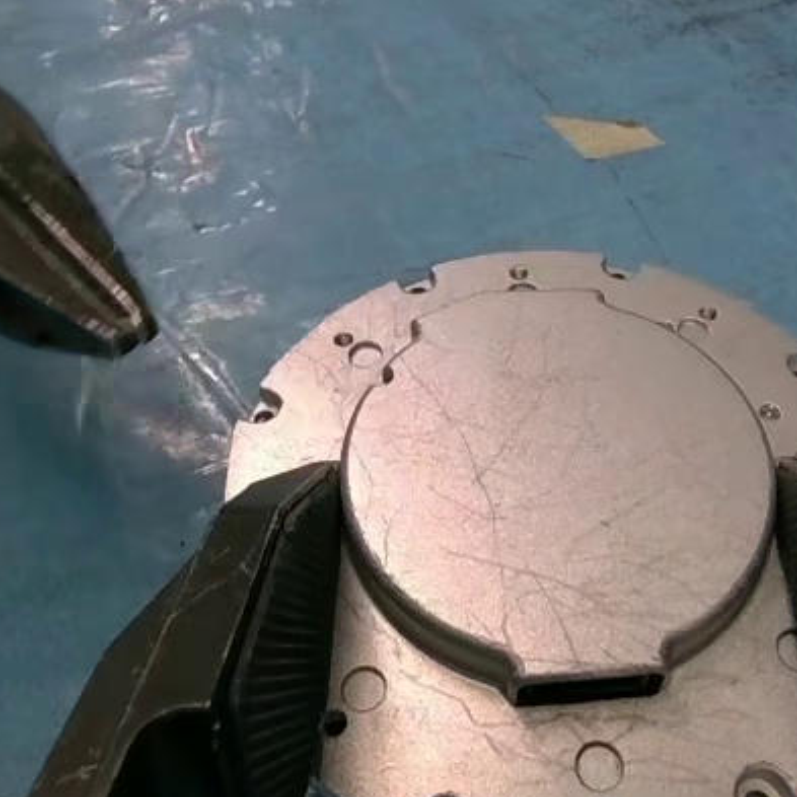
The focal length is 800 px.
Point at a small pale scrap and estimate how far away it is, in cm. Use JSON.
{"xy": [599, 138], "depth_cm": 20.5}
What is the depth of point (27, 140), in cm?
11.2
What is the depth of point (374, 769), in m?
0.080
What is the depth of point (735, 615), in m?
0.090
